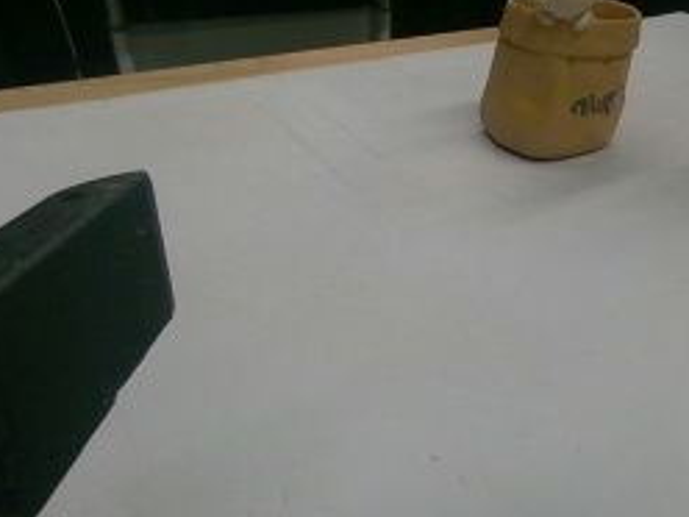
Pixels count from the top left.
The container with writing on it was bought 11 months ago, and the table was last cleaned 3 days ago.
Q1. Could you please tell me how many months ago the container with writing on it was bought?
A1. 11 months ago

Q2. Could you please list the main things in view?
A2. A yellowish-brown sack-shaped container, a dark angular object and a white tabletop

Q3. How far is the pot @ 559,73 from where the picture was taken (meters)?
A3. 0.300 m.

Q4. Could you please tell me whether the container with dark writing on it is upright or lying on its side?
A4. It is standing upright.

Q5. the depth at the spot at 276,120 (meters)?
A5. 0.375 m.

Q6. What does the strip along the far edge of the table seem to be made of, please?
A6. It seems to be made of light-coloured wood.

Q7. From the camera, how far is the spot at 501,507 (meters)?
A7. 0.162 m.

